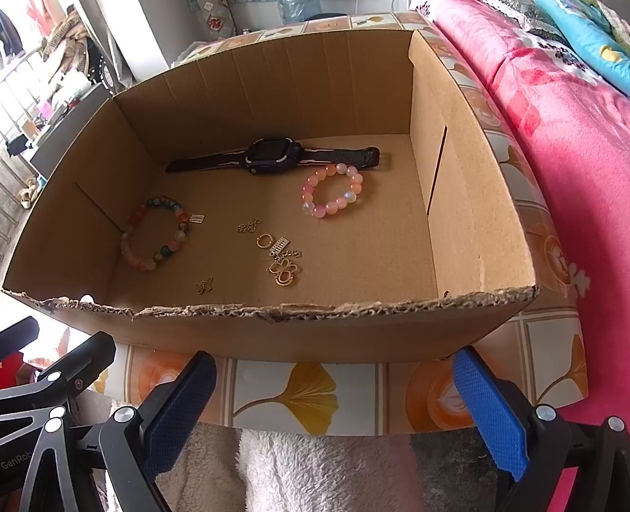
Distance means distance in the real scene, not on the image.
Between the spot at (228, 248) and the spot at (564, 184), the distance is 327 millimeters.
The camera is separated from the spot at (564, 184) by 212 millimeters.
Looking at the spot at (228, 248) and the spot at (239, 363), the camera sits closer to the spot at (239, 363).
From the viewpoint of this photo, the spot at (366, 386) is 166 millimeters away.
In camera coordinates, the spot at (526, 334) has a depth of 156 millimeters.
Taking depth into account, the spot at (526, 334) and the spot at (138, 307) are 305 millimeters apart.
